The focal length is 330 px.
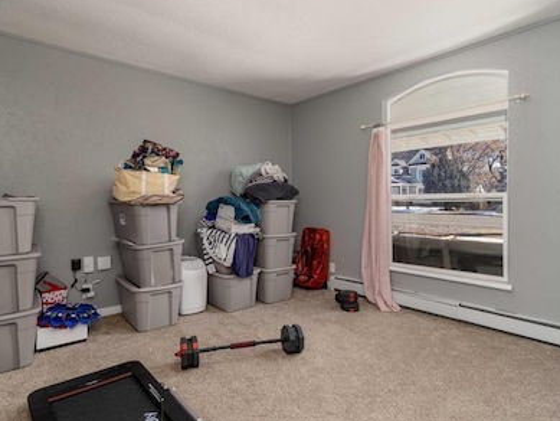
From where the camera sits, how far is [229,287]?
10.4ft

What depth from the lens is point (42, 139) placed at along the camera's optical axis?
2.61 m

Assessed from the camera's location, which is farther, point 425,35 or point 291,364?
point 425,35

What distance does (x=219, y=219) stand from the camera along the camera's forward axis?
3.42 m

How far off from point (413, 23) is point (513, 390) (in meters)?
2.50

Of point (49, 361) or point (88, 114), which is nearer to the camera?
point (49, 361)

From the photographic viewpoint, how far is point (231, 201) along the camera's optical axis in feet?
11.0

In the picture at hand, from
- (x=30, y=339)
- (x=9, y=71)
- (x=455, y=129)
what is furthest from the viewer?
(x=455, y=129)

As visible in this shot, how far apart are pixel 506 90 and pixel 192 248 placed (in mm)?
3257

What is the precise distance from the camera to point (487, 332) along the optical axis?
2.85m

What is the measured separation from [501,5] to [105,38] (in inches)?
115

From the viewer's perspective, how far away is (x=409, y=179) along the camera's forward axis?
3491 millimetres

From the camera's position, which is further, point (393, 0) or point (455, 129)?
point (455, 129)

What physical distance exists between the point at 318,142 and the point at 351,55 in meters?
1.27

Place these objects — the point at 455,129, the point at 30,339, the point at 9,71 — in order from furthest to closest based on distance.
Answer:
the point at 455,129
the point at 9,71
the point at 30,339

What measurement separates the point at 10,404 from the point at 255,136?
3.34 metres

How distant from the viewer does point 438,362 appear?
2299 millimetres

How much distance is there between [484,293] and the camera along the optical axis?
2.97 metres

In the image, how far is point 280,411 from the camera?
1.70 m

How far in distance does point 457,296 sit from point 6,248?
3.53m

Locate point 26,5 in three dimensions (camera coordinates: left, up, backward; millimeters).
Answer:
(1727, 1390, -2077)

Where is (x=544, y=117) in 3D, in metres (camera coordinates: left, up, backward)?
(-1.96, 0.70, -2.65)

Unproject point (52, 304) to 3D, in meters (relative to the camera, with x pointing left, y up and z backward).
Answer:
(1.73, -0.71, -2.37)
